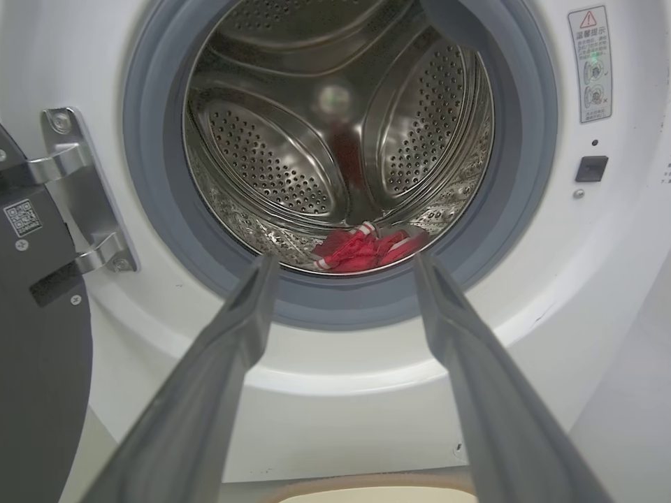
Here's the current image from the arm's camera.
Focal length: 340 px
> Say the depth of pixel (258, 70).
0.578m
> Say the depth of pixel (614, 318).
0.348m
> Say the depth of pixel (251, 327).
0.087m
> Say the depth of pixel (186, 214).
0.309m
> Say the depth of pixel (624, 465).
0.511m
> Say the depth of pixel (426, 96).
0.616m
